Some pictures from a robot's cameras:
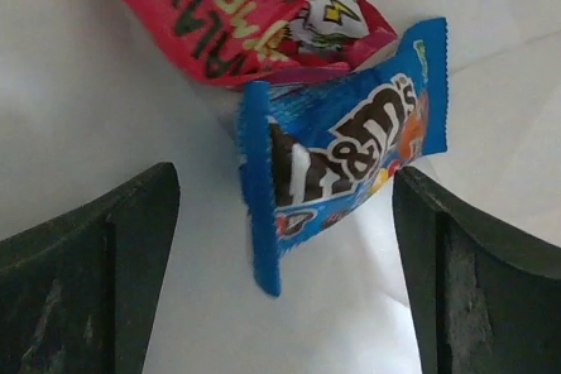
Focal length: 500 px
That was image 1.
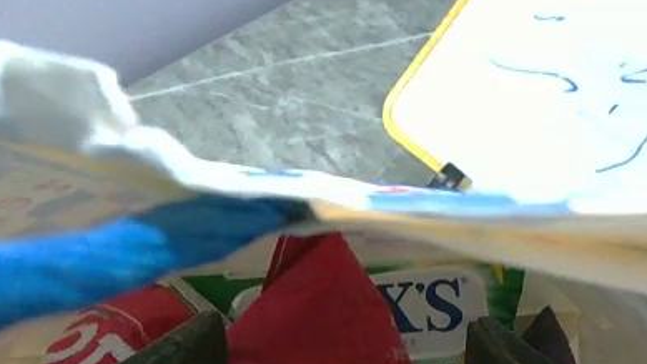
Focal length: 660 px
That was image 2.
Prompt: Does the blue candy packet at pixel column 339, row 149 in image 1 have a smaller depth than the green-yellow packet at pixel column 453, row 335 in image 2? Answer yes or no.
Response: yes

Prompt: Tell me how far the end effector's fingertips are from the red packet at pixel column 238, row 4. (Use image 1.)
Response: 5.5 centimetres

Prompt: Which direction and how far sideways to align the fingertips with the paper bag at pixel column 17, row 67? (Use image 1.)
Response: left 7.2 centimetres

